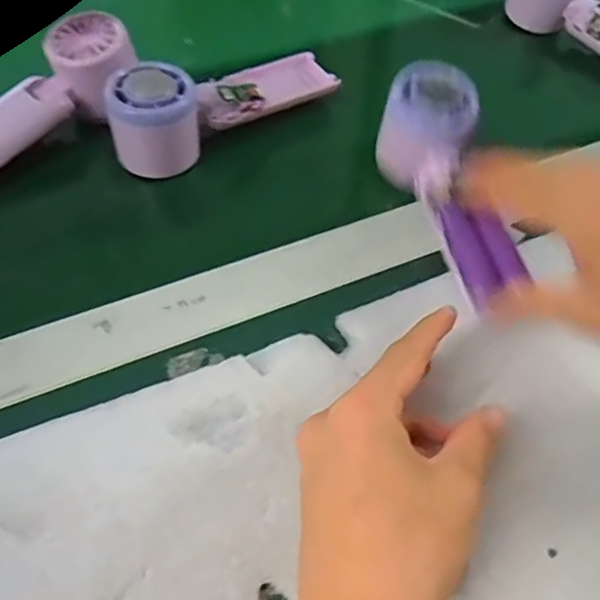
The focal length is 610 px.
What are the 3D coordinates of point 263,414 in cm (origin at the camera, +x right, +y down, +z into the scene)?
(-1.8, 5.7, 30.6)

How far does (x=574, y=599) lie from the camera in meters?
0.263

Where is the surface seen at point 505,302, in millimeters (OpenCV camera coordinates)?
(112, 1, 331)

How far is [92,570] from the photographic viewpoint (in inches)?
10.28

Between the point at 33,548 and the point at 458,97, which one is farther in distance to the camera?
the point at 458,97

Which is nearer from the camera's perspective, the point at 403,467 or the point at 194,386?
the point at 403,467

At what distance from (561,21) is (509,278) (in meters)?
0.305

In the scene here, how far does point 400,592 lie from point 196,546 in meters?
0.104

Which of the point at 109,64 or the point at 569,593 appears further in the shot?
the point at 109,64

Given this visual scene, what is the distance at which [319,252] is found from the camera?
1.232 feet

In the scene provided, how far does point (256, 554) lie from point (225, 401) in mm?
76

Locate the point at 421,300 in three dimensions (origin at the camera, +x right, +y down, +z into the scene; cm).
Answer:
(6.7, 0.0, 33.8)

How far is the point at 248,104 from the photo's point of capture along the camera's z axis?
1.370ft

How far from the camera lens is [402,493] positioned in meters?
0.217

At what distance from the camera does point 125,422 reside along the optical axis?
30.1 centimetres

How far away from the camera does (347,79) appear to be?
0.765 m

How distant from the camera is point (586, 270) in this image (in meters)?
0.286

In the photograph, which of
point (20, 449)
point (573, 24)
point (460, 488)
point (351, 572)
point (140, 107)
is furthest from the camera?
point (573, 24)

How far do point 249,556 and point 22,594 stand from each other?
9.4 cm

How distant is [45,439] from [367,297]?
184 mm

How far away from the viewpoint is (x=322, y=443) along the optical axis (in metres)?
0.236

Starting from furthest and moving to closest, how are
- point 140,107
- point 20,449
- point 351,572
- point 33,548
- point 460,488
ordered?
point 140,107
point 20,449
point 33,548
point 460,488
point 351,572

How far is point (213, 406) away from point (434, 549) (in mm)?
136
